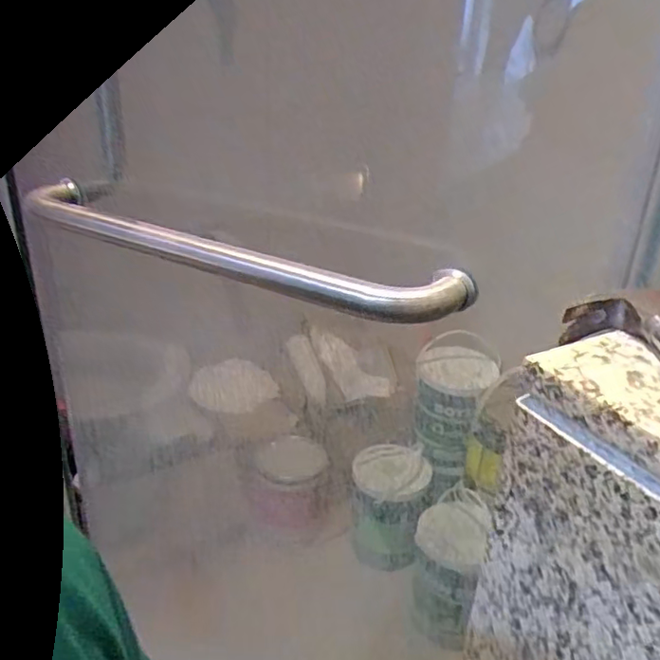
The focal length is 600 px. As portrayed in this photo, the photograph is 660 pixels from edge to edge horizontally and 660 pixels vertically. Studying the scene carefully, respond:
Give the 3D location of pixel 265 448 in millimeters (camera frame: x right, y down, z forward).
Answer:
(-148, 269, 1372)

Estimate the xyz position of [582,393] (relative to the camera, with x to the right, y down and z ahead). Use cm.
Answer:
(11.9, 3.0, 28.4)

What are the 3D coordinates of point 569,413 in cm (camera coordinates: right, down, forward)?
(11.6, 4.1, 29.3)

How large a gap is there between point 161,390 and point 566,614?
1192 mm

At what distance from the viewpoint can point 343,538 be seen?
130.7 cm

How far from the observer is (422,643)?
116.5 centimetres

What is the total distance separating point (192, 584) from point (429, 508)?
0.543 meters

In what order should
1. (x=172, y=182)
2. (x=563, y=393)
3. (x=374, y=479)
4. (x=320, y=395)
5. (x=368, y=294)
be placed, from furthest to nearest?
(x=320, y=395) > (x=374, y=479) > (x=172, y=182) > (x=368, y=294) > (x=563, y=393)

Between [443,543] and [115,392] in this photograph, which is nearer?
[443,543]

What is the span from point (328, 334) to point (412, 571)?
27.25 inches

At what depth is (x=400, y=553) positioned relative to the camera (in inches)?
49.88

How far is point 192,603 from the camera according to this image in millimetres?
1288

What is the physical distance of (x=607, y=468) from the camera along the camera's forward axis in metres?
0.277

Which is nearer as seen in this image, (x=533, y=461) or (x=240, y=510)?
(x=533, y=461)

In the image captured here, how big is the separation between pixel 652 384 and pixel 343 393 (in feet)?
4.017

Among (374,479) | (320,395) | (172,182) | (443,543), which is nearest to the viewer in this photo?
(172,182)

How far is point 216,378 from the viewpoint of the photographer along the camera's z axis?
167.0cm

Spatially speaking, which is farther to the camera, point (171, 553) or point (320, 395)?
point (320, 395)

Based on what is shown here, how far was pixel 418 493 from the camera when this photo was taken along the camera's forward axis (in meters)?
1.275

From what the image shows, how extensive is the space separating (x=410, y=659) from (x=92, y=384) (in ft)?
2.954

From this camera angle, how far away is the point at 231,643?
124.5 cm

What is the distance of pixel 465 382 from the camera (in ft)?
4.548

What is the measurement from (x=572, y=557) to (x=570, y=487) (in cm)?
3.8
